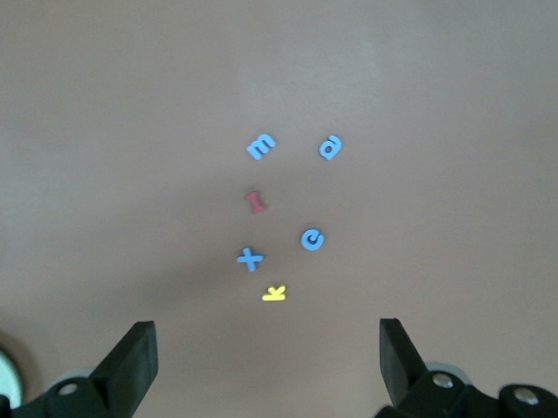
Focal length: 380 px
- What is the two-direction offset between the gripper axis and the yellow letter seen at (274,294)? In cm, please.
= left by 1.5, down by 15.1
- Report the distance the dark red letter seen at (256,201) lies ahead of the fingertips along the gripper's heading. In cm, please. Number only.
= 39.4
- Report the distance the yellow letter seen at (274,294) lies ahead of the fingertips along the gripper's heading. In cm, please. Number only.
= 40.1
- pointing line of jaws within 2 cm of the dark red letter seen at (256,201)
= No
